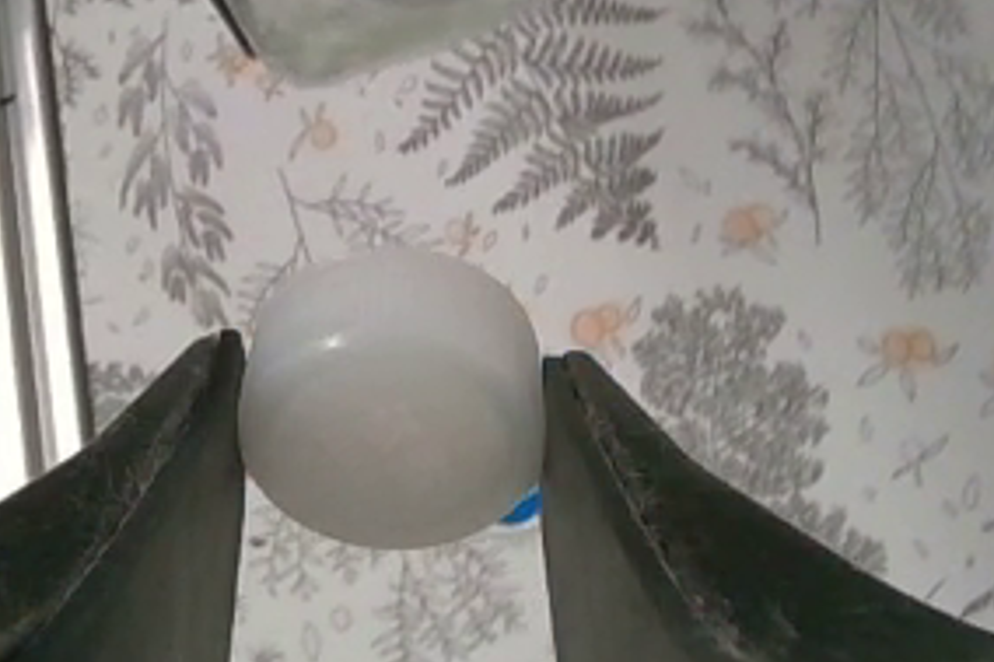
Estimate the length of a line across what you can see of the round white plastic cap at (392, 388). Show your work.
Real size ≈ 3.2 cm
Opposite edges: (392, 246), (392, 548)
Size in the image = 548 − 246 = 302 px
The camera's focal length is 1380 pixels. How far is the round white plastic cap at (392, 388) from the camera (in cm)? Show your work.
Depth = focal length × real size ÷ size in the image = 1380 × 3.2 ÷ 302 = 14.6 cm
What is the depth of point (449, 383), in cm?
13.6
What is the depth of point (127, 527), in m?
0.094
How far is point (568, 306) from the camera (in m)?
0.442
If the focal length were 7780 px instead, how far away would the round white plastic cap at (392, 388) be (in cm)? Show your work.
Depth = focal length × real size ÷ size in the image = 7780 × 3.2 ÷ 302 = 82.4 cm
